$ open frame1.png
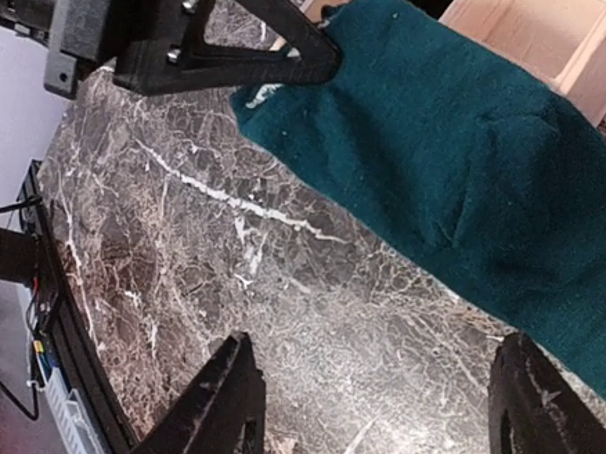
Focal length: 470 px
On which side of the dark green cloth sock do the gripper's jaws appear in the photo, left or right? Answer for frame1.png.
left
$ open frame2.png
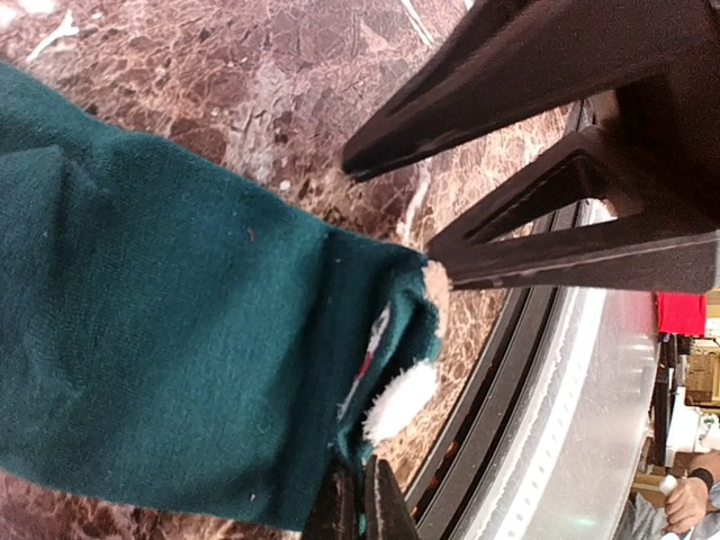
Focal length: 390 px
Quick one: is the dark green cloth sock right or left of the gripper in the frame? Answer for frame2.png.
left
